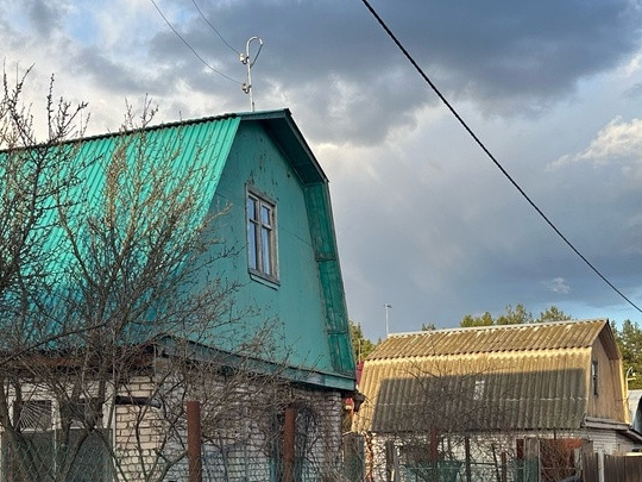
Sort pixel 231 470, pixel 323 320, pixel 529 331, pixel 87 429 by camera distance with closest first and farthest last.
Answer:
pixel 87 429 → pixel 231 470 → pixel 323 320 → pixel 529 331

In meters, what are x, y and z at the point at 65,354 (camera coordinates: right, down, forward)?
(-2.46, 1.08, 9.96)

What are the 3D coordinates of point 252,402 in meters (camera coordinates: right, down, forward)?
(-0.72, 1.70, 11.01)

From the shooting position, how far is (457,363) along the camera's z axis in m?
38.5

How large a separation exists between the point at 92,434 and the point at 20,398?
0.99 meters

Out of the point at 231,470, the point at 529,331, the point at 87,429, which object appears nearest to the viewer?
the point at 87,429

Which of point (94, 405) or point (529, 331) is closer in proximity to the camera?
point (94, 405)

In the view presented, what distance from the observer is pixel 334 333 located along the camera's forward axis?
65.2 ft

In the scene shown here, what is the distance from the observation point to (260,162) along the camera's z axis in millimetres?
17375

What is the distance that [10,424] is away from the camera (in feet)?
33.3

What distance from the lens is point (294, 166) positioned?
63.2ft

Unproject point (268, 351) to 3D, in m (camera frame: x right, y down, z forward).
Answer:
(-0.77, 1.60, 15.20)

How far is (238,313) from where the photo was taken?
1532 centimetres

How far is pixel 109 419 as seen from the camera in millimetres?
10669

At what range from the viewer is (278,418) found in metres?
13.2

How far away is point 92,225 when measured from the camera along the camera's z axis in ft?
34.5

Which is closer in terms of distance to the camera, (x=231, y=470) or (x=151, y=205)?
(x=151, y=205)

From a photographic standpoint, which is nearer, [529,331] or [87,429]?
[87,429]

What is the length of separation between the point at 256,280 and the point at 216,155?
2340 millimetres

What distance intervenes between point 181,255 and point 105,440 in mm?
2046

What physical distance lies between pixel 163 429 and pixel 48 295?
207cm

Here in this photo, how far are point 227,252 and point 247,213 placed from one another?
309 cm

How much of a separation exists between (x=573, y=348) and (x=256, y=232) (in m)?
22.2
